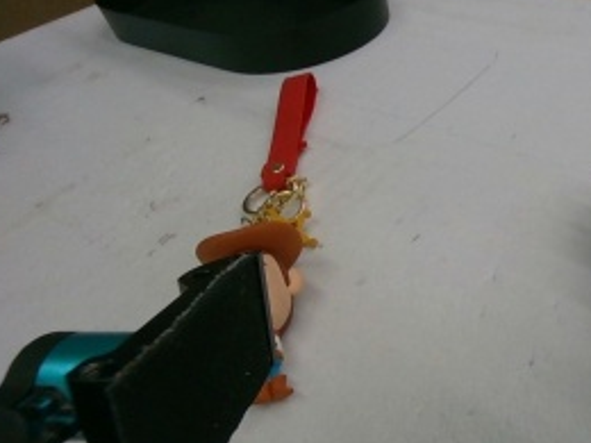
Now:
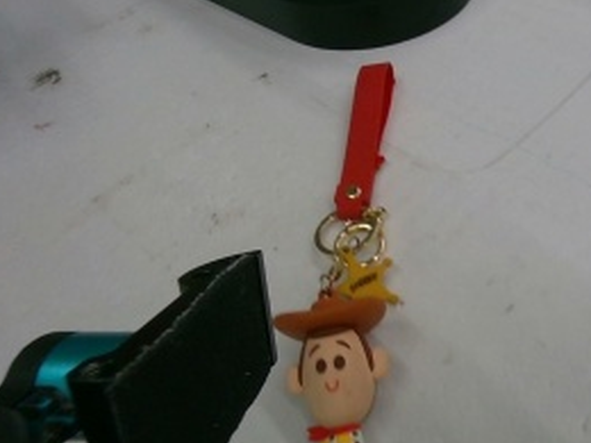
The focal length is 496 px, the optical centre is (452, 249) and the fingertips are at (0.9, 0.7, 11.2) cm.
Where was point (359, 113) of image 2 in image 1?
[283, 112]
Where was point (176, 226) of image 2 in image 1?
[115, 215]
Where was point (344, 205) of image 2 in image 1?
[269, 178]
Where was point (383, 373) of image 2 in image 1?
[298, 290]
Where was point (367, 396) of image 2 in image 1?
[285, 307]
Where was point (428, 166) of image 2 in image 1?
[346, 146]
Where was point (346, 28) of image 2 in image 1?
[273, 52]
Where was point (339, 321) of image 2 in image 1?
[258, 245]
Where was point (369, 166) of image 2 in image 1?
[292, 149]
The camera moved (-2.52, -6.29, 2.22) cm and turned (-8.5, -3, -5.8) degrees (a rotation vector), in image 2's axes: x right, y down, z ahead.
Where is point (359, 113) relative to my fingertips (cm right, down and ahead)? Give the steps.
Match in image 1: (283, 112)
Lens distortion: small
Without the rotation = (283, 112) rotated by (8.5, 3, 5.8) degrees = (322, 16)
Shift in y = 16 - 113 = -97 px
Pixels from centre = 16 - 249 = -233 px
Depth = (focal length · move down - pixels from centre · move ahead) / shift = (496 · (-6.29) - (-233) · 2.22) / (-97) = (-3119.84 - (-517.26)) / (-97) = -2602.58 / (-97) = 26.8 cm
Right of the camera = (x - centre x) · depth / focal length = (359 - 452) · 26.8 / 496 = -5.0 cm
Down from the camera = (y - centre y) · depth / focal length = (113 - 249) · 26.8 / 496 = -7.3 cm
Offset = (right, down, depth) - fingertips = (-5.0, -7.3, 26.8) - (0.9, 0.7, 11.2) = (-5.9, -8.0, 15.6) cm
Would the fingertips close on that exact spot? no
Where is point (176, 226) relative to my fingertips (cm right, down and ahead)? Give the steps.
Match in image 1: (115, 215)
Lens distortion: small
Without the rotation = (115, 215) rotated by (8.5, 3, 5.8) degrees = (152, 110)
Shift in y = 110 - 226 = -116 px
Pixels from centre = 110 - 249 = -139 px
Depth = (focal length · move down - pixels from centre · move ahead) / shift = (496 · (-6.29) - (-139) · 2.22) / (-116) = (-3119.84 - (-308.58)) / (-116) = -2811.26 / (-116) = 24.2 cm
Right of the camera = (x - centre x) · depth / focal length = (176 - 452) · 24.2 / 496 = -13.5 cm
Down from the camera = (y - centre y) · depth / focal length = (226 - 249) · 24.2 / 496 = -1.1 cm
Offset = (right, down, depth) - fingertips = (-13.5, -1.1, 24.2) - (0.9, 0.7, 11.2) = (-14.4, -1.8, 13.0) cm
Would the fingertips close on that exact spot? no
